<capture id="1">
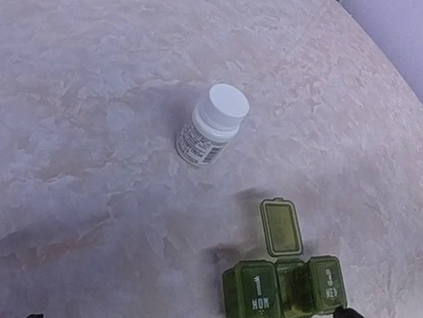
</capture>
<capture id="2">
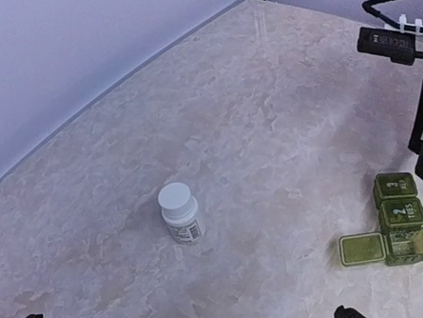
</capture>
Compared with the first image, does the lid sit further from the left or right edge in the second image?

left

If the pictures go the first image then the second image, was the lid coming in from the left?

yes

